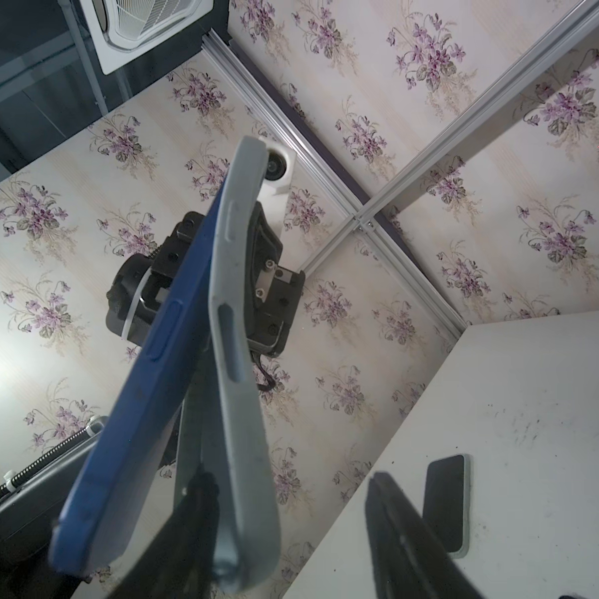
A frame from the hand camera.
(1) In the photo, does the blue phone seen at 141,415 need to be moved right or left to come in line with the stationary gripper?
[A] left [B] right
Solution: [B]
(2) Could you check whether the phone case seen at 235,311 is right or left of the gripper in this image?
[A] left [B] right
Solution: [A]
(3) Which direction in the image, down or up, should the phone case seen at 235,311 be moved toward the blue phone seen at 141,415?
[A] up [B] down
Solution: [B]
